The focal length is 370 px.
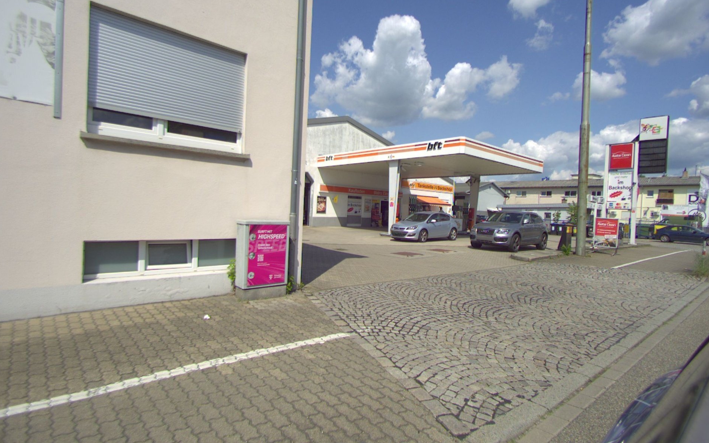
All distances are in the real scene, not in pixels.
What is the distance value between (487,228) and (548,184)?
62.3 m

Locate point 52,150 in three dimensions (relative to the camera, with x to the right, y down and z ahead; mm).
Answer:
(-3433, -778, 4143)

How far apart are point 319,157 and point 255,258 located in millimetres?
21607

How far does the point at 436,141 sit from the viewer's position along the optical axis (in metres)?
18.8

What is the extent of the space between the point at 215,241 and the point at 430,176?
26.6 metres

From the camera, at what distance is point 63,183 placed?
13.9 ft

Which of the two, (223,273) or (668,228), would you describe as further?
(668,228)

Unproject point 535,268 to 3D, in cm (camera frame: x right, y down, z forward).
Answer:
(536, 132, 1103)

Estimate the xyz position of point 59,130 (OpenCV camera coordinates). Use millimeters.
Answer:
(-3379, -1001, 4181)

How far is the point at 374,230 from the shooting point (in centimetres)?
2552

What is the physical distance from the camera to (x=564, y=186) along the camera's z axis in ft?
222

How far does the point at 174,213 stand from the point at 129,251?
730 mm

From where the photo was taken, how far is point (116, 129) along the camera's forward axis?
15.2ft

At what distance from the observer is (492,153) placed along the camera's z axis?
63.7 ft

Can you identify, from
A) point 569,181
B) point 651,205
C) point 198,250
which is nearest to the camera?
point 198,250

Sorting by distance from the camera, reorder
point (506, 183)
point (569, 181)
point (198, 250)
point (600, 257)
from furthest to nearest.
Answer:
1. point (506, 183)
2. point (569, 181)
3. point (600, 257)
4. point (198, 250)

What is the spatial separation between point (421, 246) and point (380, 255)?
372 centimetres

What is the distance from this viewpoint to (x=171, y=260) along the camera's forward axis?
525cm

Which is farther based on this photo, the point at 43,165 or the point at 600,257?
the point at 600,257

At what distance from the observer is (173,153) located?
498 centimetres

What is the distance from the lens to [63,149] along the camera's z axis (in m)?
4.21

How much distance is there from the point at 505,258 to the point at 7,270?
40.5ft

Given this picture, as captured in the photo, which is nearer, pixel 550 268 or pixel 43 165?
pixel 43 165
